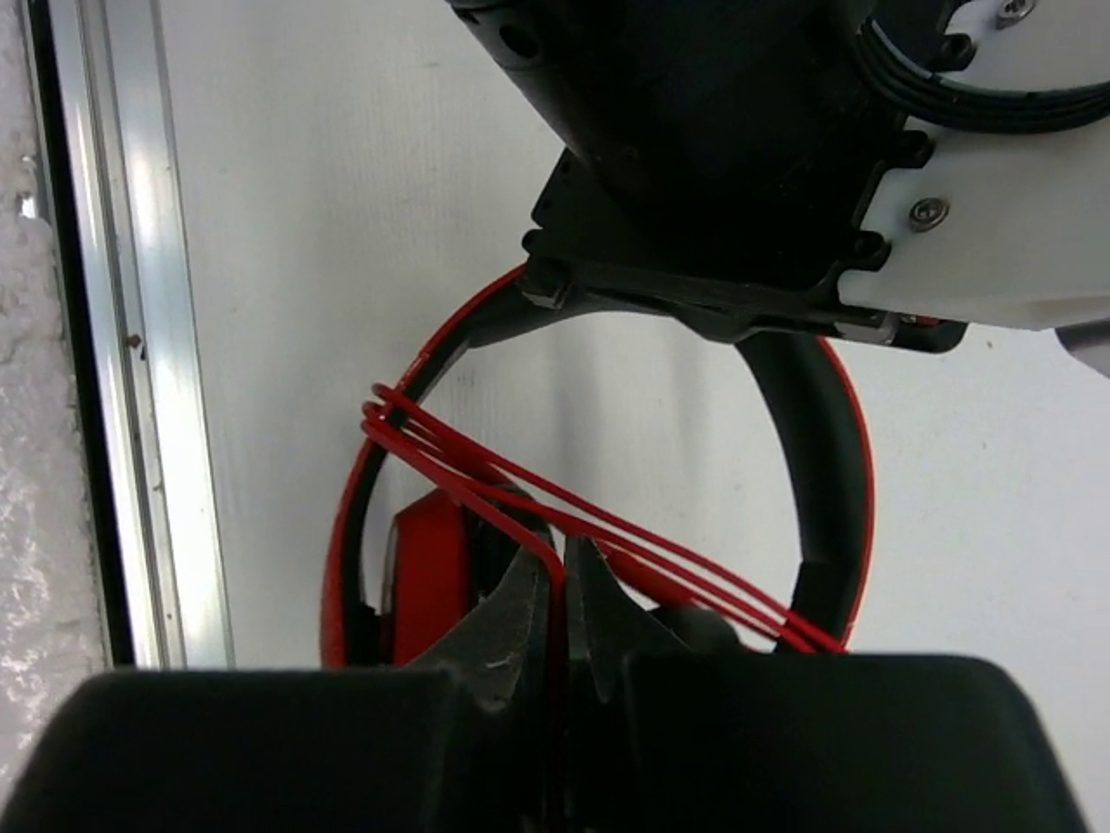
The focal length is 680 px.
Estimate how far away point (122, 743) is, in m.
0.03
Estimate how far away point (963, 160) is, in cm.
10.7
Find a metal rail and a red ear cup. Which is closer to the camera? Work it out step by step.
Metal rail: at (130, 330), depth ~ 27.1 cm
Red ear cup: at (430, 582), depth ~ 18.8 cm
Comparison: 18.8 < 27.1
Closer: red ear cup
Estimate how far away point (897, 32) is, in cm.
11.7
